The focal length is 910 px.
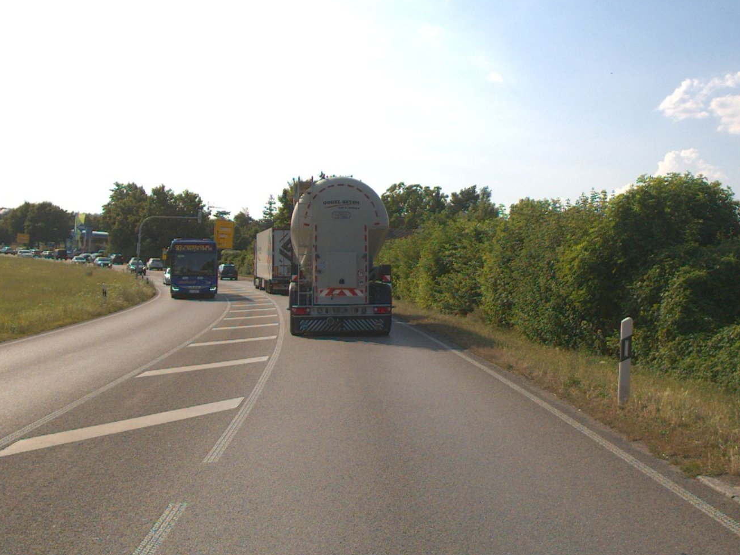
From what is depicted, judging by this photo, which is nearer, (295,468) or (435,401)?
(295,468)

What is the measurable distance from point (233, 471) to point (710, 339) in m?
10.00

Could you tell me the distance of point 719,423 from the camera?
349 inches

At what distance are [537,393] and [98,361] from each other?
820cm

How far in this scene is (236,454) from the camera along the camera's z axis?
7.80 meters

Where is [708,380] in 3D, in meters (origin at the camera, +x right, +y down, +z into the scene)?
(5.16, 1.50, 13.73)

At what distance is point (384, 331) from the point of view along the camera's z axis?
72.1 feet

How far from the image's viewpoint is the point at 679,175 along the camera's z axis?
61.3ft

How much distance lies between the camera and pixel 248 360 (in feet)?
53.0

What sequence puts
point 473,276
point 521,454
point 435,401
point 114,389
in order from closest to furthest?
point 521,454
point 435,401
point 114,389
point 473,276

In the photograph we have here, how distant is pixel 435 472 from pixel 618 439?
7.82 feet

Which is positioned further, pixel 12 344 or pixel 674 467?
pixel 12 344

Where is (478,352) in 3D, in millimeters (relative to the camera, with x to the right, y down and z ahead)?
(2119, 1400, 17715)

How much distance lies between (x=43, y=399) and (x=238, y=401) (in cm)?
238

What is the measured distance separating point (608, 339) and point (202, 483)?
494 inches

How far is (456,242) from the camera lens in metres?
33.3

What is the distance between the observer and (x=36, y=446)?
322 inches

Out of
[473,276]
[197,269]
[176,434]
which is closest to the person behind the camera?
[176,434]

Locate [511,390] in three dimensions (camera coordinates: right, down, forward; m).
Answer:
(1.92, 1.46, 12.37)

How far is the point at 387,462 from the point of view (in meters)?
7.46

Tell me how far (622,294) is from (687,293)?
1854 millimetres

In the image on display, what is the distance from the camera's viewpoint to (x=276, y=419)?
9.66 meters

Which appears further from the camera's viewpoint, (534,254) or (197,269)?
(197,269)
